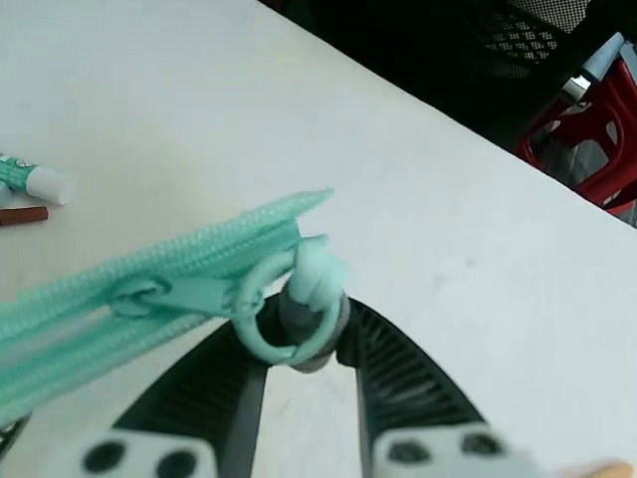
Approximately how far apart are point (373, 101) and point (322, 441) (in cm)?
27.9

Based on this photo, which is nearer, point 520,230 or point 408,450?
point 408,450

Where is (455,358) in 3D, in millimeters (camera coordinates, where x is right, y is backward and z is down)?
(94, -335, 88)

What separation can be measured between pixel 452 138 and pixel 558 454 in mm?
267

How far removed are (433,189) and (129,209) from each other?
23.8 centimetres

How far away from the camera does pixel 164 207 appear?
31.8cm

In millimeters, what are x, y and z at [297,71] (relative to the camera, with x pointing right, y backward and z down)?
(-28, -390, -146)

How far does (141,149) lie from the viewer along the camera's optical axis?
0.329 m

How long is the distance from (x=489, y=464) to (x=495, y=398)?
0.288 metres

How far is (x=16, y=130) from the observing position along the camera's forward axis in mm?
311

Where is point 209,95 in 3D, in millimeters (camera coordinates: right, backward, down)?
(-96, -360, -115)

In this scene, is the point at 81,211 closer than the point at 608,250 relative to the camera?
Yes

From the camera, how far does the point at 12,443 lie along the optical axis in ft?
0.824

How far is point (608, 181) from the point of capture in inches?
45.40

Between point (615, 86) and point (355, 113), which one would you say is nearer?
point (355, 113)

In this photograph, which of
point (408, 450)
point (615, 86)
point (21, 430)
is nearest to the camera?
point (408, 450)

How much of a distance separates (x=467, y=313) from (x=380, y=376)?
26.6 cm

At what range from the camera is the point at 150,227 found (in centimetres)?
31.0

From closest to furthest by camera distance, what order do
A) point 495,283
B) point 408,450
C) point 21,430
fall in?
1. point 408,450
2. point 21,430
3. point 495,283

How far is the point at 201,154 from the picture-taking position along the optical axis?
0.339 meters

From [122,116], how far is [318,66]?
6.67 inches

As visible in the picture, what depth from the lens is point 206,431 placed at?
0.086 m

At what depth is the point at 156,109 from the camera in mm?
344
